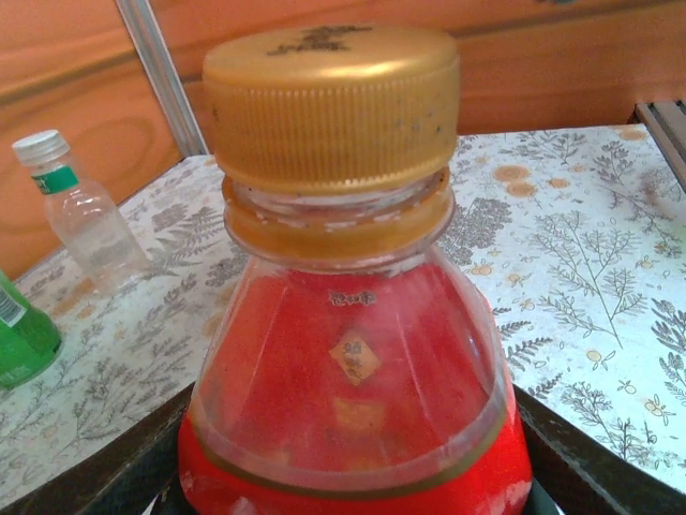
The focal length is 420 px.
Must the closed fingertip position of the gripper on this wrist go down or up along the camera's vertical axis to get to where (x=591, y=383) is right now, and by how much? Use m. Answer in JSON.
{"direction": "down", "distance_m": 0.043}

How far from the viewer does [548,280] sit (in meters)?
0.324

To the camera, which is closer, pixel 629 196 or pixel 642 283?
pixel 642 283

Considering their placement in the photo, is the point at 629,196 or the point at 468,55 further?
the point at 468,55

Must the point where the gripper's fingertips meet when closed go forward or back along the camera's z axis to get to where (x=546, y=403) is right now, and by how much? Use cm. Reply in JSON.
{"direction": "forward", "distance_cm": 14.7}

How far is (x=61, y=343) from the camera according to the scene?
0.382m

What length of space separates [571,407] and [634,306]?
0.100 m

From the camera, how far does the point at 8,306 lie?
33.3cm

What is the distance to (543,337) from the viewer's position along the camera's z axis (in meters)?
0.281

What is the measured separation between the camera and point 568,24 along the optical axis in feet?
1.691

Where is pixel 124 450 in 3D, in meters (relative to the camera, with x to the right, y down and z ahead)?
(-0.033, 0.029, 0.063)

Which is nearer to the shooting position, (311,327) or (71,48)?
(311,327)

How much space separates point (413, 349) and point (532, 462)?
32 mm

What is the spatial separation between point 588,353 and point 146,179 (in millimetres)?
725

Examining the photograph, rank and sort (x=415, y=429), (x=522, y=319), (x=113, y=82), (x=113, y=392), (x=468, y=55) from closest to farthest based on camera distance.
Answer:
1. (x=415, y=429)
2. (x=522, y=319)
3. (x=113, y=392)
4. (x=468, y=55)
5. (x=113, y=82)

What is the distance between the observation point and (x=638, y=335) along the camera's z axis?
267mm

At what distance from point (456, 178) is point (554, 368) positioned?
0.279 meters

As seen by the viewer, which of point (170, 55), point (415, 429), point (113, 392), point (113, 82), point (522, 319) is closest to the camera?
point (415, 429)

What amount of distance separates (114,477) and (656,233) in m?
0.409

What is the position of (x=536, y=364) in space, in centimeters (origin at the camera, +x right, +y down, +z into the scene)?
(12.3, 6.9, 26.6)

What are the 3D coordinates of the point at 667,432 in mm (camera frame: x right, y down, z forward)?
(169, 92, 216)

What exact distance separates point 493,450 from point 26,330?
40.2 centimetres

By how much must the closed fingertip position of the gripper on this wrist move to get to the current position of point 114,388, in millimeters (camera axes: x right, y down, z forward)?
(-181, 71, 229)

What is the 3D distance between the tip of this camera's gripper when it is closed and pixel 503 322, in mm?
233

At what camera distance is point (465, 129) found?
0.630 meters

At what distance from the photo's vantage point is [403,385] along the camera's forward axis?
0.202 feet

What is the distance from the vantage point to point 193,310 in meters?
0.386
